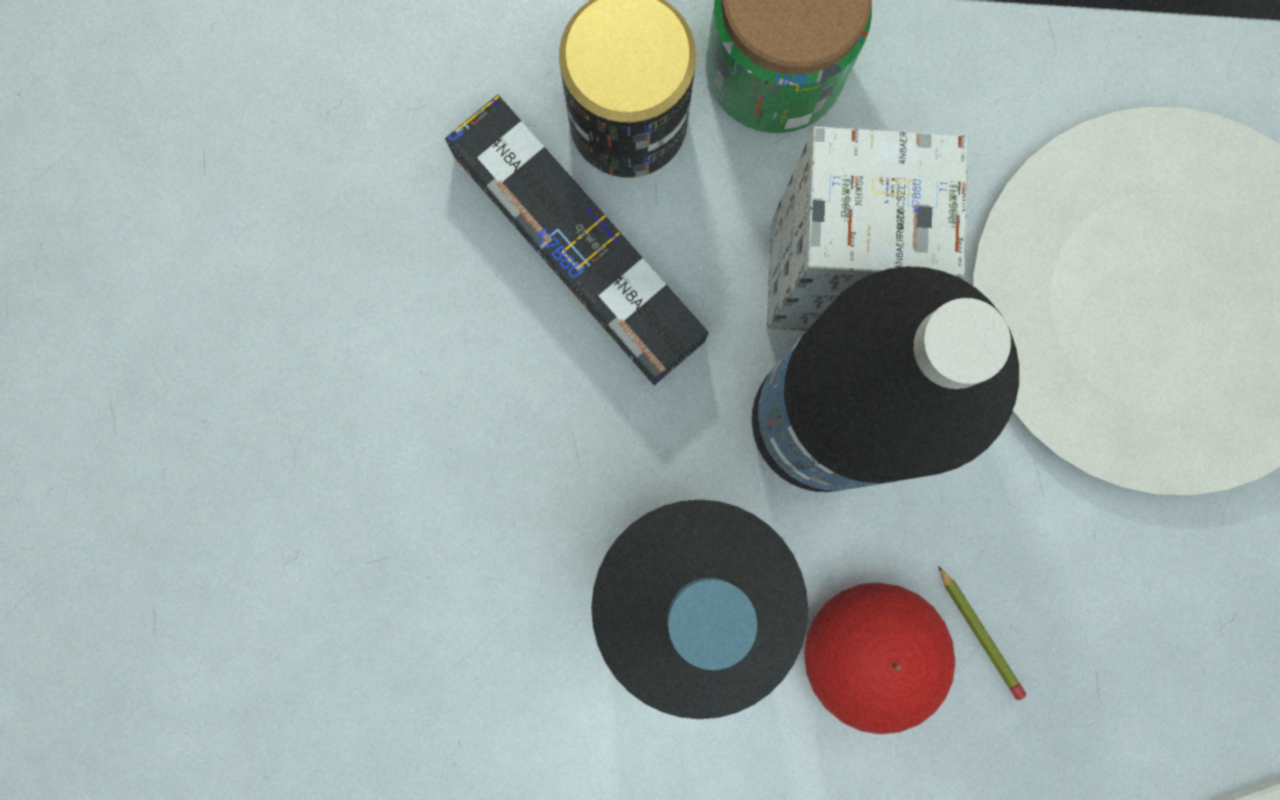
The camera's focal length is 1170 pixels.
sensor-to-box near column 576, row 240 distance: 27 in
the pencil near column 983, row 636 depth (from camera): 27 in
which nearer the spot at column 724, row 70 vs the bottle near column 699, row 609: the bottle near column 699, row 609
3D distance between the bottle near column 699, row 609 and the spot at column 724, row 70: 15 in
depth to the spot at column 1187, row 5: 55 in
